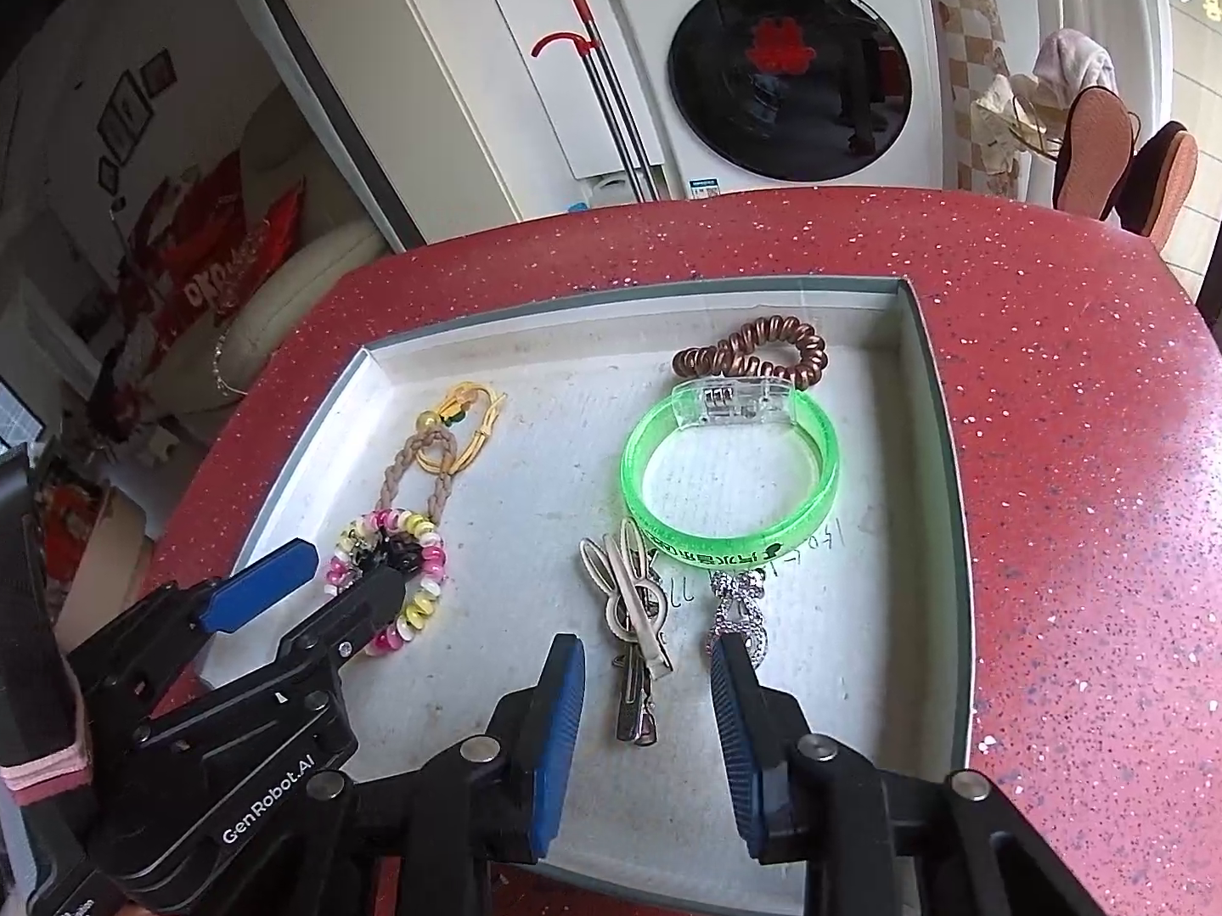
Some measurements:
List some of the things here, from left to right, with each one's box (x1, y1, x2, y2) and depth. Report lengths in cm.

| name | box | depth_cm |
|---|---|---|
| beige sofa | [147, 86, 389, 441] | 77.4 |
| red cushion | [215, 181, 304, 323] | 100.8 |
| yellow hair tie | [415, 381, 506, 476] | 24.4 |
| silver hair clip | [580, 518, 673, 746] | 15.6 |
| green bracelet | [620, 378, 841, 571] | 18.8 |
| brown spiral hair tie | [672, 315, 828, 390] | 18.9 |
| silver hair clip | [707, 568, 768, 668] | 14.5 |

